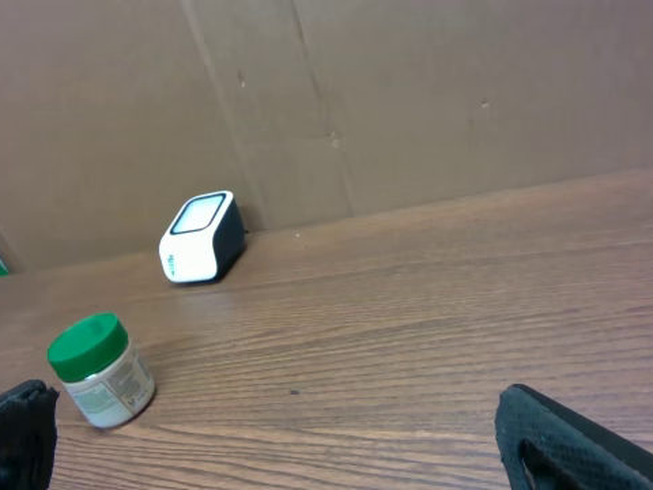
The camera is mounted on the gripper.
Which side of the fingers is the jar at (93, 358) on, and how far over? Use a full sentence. Laterally, the jar at (93, 358) lies away from the gripper tips by 6.4 inches left.
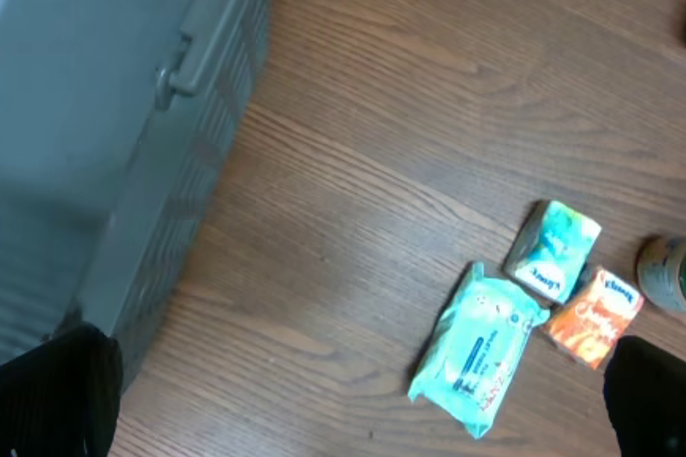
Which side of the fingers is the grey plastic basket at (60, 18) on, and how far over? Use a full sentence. Laterally, the grey plastic basket at (60, 18) lies away from the gripper tips by 9.8 inches left.
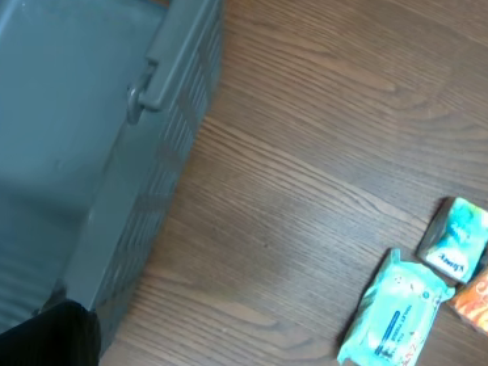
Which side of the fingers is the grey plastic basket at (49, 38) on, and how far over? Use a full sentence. Laterally, the grey plastic basket at (49, 38) lies away from the gripper tips by 9.8 inches left.
